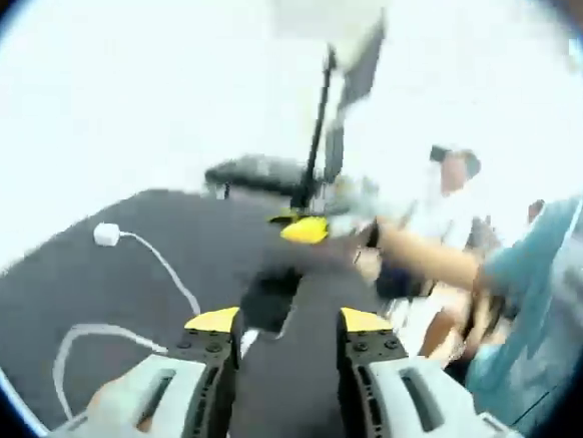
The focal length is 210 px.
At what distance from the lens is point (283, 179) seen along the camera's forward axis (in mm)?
1391

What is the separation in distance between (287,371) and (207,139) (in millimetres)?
1131

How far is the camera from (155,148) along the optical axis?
60.9 cm

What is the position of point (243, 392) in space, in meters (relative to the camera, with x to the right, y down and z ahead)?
(-0.046, 0.177, 0.158)

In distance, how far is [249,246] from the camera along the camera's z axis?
0.464 meters

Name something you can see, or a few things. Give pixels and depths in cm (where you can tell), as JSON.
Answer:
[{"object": "white charger", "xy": [107, 234], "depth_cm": 29.5}, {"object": "black stand", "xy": [320, 126], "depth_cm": 86.3}, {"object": "phone", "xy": [270, 298], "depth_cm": 31.7}, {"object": "black table", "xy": [80, 286]}]

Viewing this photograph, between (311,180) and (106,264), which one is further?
(311,180)

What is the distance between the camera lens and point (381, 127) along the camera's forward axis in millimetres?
2108

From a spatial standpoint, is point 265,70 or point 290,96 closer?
point 265,70

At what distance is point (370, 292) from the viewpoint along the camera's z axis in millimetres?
391

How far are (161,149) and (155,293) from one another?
61.2 centimetres

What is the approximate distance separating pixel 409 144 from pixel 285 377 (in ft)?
8.748

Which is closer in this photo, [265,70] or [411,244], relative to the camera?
[411,244]

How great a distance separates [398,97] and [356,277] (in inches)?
97.40

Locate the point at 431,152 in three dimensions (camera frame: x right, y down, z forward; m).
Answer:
(1.810, -0.840, 2.199)

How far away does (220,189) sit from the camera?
123.0 centimetres

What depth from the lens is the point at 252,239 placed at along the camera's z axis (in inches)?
19.67

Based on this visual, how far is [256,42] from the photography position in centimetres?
119.8
